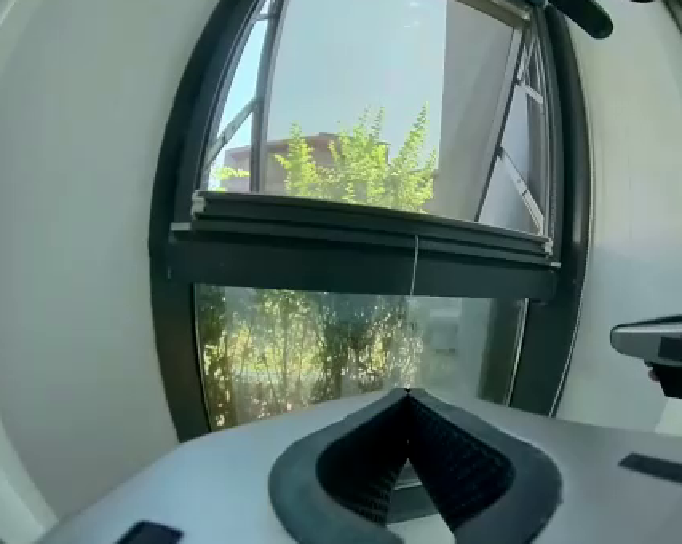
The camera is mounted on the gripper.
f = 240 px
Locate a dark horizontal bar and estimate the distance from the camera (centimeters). <374, 249>, 36.7 centimeters
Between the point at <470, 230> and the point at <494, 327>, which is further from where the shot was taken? the point at <494, 327>
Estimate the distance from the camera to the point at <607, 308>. 28.1 centimeters
